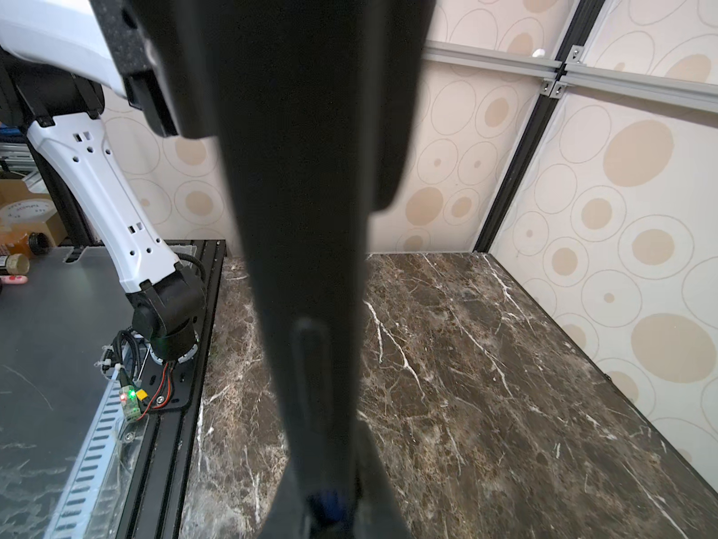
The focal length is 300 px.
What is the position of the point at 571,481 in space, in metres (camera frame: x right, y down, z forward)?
(0.289, 0.272, 0.441)

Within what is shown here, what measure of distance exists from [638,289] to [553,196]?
25.0cm

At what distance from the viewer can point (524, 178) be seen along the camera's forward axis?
2.655 ft

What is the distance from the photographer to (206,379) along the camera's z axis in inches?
17.57

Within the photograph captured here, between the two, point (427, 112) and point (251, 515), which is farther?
point (427, 112)

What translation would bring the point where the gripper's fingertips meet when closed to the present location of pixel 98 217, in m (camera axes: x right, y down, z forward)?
(-0.286, -0.105, 0.223)

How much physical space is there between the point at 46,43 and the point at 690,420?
0.908 m

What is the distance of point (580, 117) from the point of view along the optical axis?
0.674 m

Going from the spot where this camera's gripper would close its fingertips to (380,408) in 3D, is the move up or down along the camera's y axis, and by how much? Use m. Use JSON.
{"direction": "down", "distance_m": 0.149}

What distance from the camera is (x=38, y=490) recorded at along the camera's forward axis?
0.308 meters

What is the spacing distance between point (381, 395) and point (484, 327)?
286 mm

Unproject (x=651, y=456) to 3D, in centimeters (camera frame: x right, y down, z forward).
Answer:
(43.8, 26.3, 49.5)

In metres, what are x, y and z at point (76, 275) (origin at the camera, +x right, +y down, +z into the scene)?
(-0.557, 0.011, 0.546)

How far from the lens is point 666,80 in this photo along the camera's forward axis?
0.516 meters

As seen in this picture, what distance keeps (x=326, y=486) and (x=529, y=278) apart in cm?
85.6

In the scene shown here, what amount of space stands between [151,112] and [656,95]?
727 millimetres

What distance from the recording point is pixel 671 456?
1.647 feet

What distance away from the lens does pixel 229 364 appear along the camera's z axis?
473mm

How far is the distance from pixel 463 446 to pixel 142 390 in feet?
1.508

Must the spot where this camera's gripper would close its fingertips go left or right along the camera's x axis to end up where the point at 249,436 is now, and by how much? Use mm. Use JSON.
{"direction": "left", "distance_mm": 140}

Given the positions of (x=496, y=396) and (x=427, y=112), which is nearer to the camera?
(x=496, y=396)

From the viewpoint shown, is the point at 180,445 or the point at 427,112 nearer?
the point at 180,445

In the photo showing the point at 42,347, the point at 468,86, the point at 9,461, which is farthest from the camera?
the point at 468,86

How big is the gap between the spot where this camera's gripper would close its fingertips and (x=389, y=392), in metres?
0.420

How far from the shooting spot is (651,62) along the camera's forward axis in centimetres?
55.8

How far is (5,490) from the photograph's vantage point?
0.991 ft

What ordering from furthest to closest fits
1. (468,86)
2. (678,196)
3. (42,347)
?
(468,86), (678,196), (42,347)
